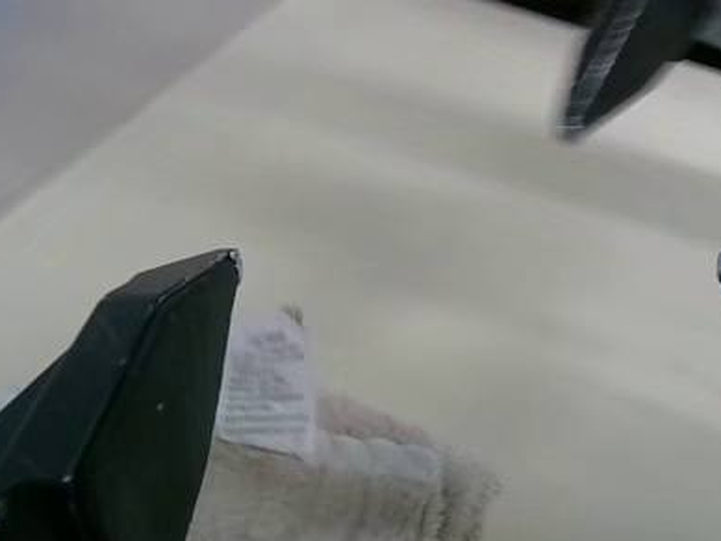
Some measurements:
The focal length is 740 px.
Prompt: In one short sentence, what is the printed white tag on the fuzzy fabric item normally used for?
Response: It normally provides product information, such as materials or care instructions.

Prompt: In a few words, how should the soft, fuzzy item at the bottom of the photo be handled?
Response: Grip the fabric gently, without tugging the label.

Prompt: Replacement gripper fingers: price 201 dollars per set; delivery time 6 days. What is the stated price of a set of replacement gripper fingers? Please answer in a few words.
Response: 201 dollars per set

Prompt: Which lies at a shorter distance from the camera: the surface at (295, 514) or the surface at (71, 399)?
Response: surface at (71, 399)

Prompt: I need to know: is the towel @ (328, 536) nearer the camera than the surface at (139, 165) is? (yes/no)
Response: yes

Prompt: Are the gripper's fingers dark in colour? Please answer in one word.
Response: Yes

